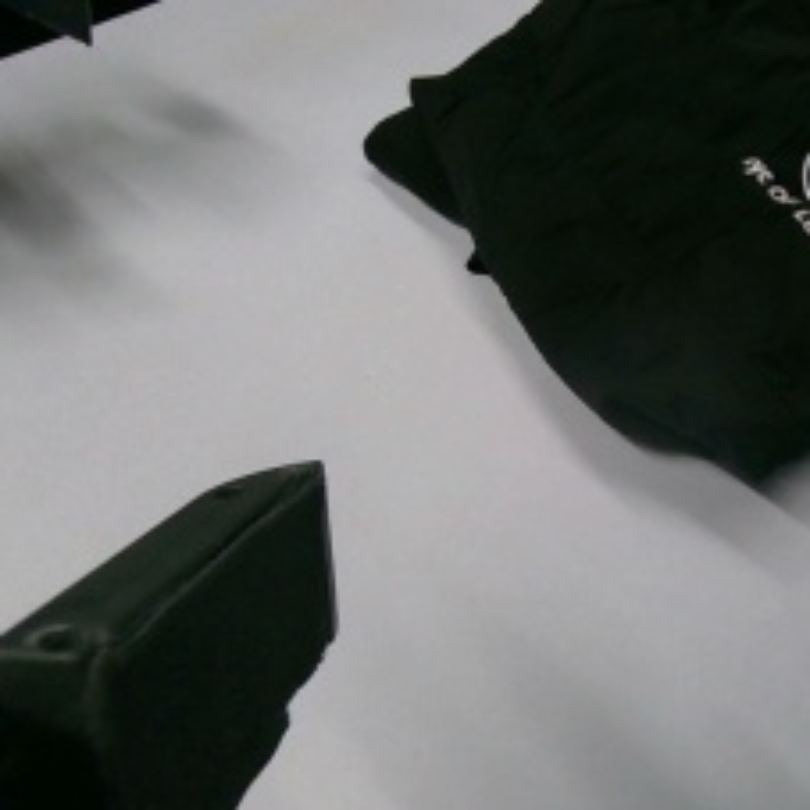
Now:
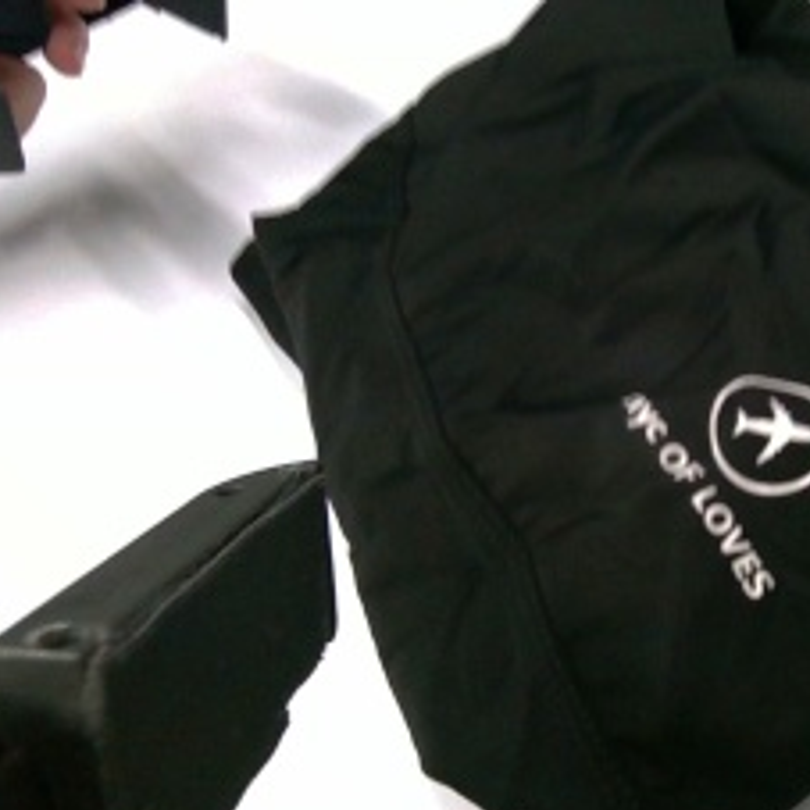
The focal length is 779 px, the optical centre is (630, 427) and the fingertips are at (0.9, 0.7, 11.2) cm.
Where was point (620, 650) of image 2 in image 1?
[742, 308]
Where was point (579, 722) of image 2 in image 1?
[720, 347]
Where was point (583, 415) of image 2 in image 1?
[709, 171]
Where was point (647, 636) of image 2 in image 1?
[763, 298]
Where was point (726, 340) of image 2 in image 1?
[808, 132]
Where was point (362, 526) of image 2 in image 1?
[528, 270]
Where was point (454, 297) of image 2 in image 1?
[598, 113]
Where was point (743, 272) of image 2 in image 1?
out of view
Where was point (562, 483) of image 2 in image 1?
[694, 215]
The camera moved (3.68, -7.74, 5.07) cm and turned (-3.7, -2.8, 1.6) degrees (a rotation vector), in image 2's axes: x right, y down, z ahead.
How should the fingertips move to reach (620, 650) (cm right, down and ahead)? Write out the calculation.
Match in image 1: (742, 308)
Lens distortion: small
Without the rotation = (742, 308) rotated by (3.7, 2.8, -1.6) degrees = (779, 251)
Parallax in y = 251 − 650 = -399 px
Pixels from centre = 251 − 427 = -176 px
Depth = (focal length × move down − pixels from centre × move ahead) ÷ parallax = (779 × (-7.74) − (-176) × 5.07) ÷ (-399) = (-6029.46 − (-892.32)) ÷ (-399) = -5137.14 ÷ (-399) = 12.9 cm
Right of the camera = (x − centre x) × depth ÷ focal length = (620 − 630) × 12.9 ÷ 779 = -0.2 cm
Down from the camera = (y − centre y) × depth ÷ focal length = (650 − 427) × 12.9 ÷ 779 = 3.7 cm
Offset = (right, down, depth) − fingertips = (-0.2, 3.7, 12.9) − (0.9, 0.7, 11.2) = (-1.1, 3.0, 1.7) cm
Between the fingers? no
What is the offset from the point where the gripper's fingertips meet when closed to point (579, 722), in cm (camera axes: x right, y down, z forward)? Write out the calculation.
Match in image 1: (720, 347)
Lens distortion: small
Without the rotation = (720, 347) rotated by (3.7, 2.8, -1.6) degrees = (757, 292)
Parallax in y = 292 − 722 = -430 px
Pixels from centre = 292 − 427 = -135 px
Depth = (focal length × move down − pixels from centre × move ahead) ÷ parallax = (779 × (-7.74) − (-135) × 5.07) ÷ (-430) = (-6029.46 − (-684.45)) ÷ (-430) = -5345.01 ÷ (-430) = 12.4 cm
Right of the camera = (x − centre x) × depth ÷ focal length = (579 − 630) × 12.4 ÷ 779 = -0.8 cm
Down from the camera = (y − centre y) × depth ÷ focal length = (722 − 427) × 12.4 ÷ 779 = 4.7 cm
Offset = (right, down, depth) − fingertips = (-0.8, 4.7, 12.4) − (0.9, 0.7, 11.2) = (-1.7, 4.0, 1.2) cm
Between the fingers? no
